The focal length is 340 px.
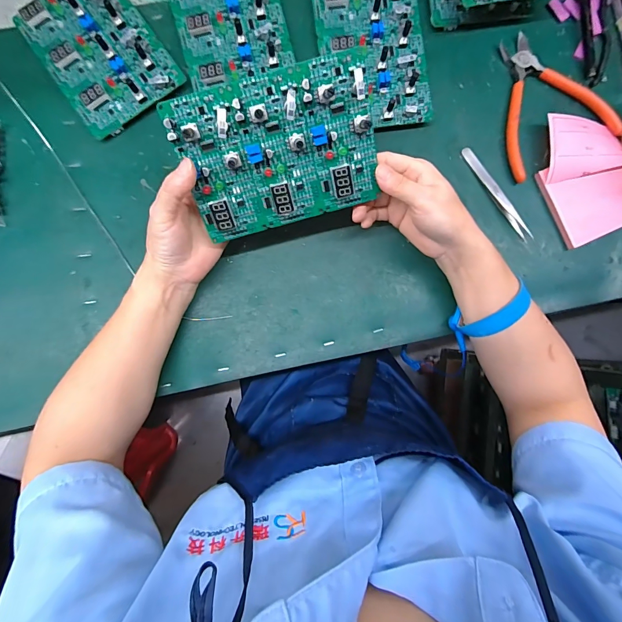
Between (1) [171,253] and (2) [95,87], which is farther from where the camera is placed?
(2) [95,87]

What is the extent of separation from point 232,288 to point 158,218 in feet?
0.338

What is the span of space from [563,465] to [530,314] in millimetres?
122

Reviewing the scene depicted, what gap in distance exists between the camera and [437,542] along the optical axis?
0.641 feet

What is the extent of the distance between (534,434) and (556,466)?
3.9 centimetres

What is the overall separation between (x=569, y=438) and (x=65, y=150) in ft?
1.728

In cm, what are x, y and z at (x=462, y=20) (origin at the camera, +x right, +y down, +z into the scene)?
(15.6, -29.9, 35.0)

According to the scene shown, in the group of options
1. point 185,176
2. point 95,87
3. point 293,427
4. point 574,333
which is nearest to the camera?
point 185,176

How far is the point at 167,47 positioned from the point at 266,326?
0.973 ft

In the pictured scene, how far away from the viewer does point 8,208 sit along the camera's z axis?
334mm

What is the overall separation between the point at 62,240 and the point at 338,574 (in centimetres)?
37.0

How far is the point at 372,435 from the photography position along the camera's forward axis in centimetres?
29.5

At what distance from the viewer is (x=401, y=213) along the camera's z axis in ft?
1.039

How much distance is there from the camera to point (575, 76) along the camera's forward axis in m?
0.357

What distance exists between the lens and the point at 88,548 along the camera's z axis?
219 mm

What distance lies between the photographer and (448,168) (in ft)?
1.164

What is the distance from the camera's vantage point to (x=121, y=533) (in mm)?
237

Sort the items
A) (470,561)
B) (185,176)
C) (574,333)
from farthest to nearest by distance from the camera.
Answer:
1. (574,333)
2. (185,176)
3. (470,561)

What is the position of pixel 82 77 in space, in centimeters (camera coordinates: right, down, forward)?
(-22.4, -22.9, 33.4)

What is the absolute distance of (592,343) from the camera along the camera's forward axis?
43.44 inches

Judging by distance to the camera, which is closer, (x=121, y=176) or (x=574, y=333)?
(x=121, y=176)

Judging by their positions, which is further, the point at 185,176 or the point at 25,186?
the point at 25,186

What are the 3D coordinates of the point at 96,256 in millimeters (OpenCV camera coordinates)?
(-214, -54, 339)
